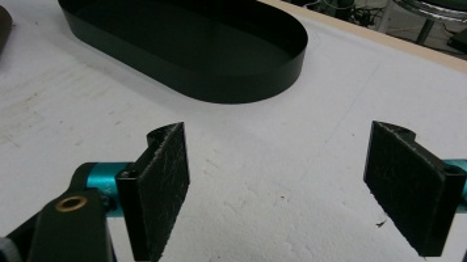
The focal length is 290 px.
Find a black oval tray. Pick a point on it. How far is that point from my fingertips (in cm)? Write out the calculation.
Where the fingertips would meet: at (276, 173), depth ≈ 11.2 cm
Black oval tray: at (218, 49), depth ≈ 31.3 cm
Ahead = object depth − fingertip depth = 31.3 − 11.2 = 20.1 cm
Right of the fingertips ≈ -4.8 cm
Down from the fingertips ≈ -12.5 cm
Distance = √(ahead² + right² + down²) = √(20.1² + (-4.8)² + (-12.5)²) = 24.2 cm
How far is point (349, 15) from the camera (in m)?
1.684
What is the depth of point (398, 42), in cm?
37.3
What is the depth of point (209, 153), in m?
0.213
